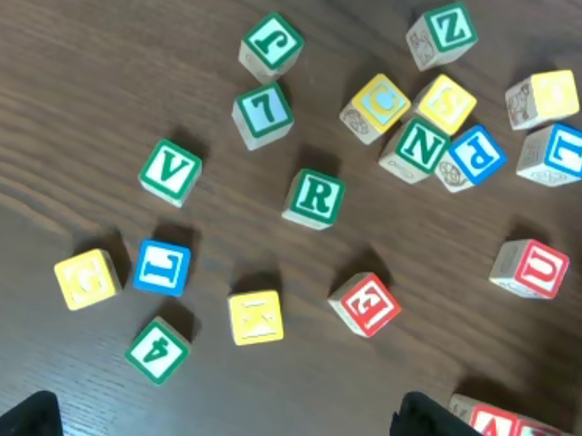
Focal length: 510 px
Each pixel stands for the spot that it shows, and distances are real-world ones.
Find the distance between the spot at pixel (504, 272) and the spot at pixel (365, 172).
Roughly 11.4 centimeters
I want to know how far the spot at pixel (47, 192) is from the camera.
Roughly 32.5 centimeters
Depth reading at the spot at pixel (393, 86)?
Roughly 34.5 centimeters
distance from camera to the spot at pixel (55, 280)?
Roughly 31.9 centimeters
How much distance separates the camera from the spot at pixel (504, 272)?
Roughly 35.8 centimeters
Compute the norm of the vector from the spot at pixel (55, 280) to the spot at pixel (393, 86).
Roughly 25.6 centimeters
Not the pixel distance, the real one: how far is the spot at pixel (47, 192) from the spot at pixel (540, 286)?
Roughly 32.9 centimeters
